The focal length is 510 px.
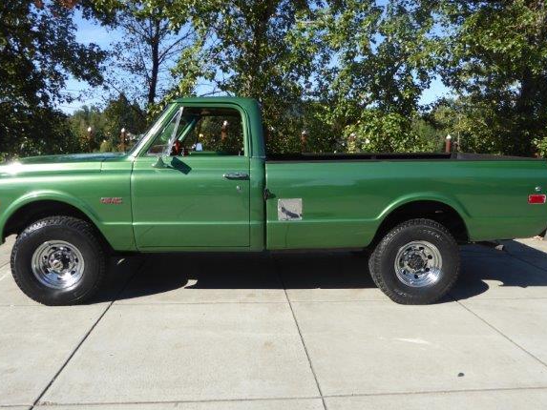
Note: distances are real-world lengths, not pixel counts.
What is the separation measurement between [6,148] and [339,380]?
1109 cm

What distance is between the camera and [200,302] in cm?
497

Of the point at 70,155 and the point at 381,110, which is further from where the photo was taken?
the point at 381,110

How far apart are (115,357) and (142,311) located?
0.95 metres

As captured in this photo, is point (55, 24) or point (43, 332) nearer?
point (43, 332)

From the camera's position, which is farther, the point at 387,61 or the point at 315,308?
the point at 387,61

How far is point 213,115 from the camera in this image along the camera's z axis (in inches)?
213

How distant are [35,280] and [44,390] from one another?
1.76m

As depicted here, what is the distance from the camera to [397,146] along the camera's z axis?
8682 mm

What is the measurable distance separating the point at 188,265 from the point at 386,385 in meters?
3.51

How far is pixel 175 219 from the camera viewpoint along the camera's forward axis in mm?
4785

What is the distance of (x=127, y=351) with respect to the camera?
12.7ft

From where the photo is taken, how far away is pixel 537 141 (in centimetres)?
999

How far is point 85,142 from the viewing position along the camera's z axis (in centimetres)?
1323

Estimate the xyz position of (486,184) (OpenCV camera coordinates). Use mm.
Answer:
(2018, -194, 4899)

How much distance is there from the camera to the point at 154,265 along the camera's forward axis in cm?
639

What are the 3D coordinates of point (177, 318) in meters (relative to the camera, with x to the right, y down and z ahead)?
(-0.86, 1.01, 4.53)

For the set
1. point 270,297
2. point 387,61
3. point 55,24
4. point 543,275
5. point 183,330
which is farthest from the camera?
point 55,24

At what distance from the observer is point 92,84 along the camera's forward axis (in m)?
13.3

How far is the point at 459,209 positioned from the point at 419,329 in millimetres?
1269

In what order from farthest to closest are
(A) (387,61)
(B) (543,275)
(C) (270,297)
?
(A) (387,61) > (B) (543,275) > (C) (270,297)

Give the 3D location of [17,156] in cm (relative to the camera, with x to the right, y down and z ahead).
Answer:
(-579, -109, 1158)

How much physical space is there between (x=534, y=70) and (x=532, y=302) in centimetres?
553
